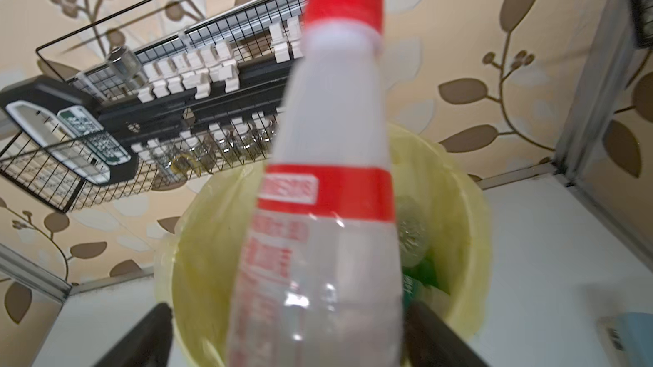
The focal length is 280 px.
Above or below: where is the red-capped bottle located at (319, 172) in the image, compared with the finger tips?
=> The red-capped bottle located at (319, 172) appears above the finger tips in the image.
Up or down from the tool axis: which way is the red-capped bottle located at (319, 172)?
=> Move up.
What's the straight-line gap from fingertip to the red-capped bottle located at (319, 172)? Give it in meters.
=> It measures 0.048 meters.
